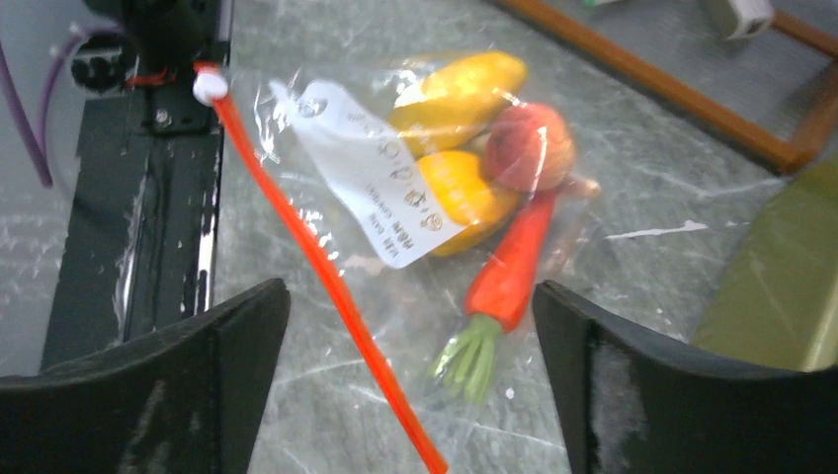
<question>What is the projected distance from the fingertips to the carrot along the approach direction (centimetres)? Roughly is fine. Digits only.</question>
<answer>10</answer>
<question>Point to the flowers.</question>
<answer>flowers not found</answer>
